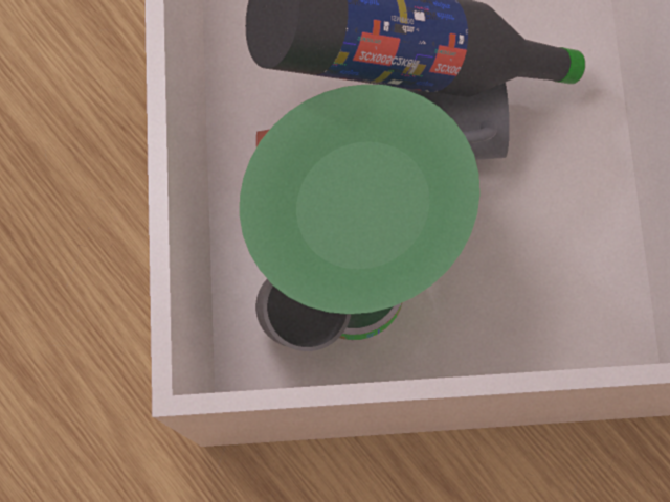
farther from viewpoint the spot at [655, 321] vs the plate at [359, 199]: the spot at [655, 321]
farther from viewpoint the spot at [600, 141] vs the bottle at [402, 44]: the spot at [600, 141]
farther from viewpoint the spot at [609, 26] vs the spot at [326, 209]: the spot at [609, 26]
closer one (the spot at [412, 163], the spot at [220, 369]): the spot at [412, 163]
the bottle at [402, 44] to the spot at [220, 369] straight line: 0.317 meters
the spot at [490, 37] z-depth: 0.865 meters
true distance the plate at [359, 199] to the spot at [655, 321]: 0.301 meters
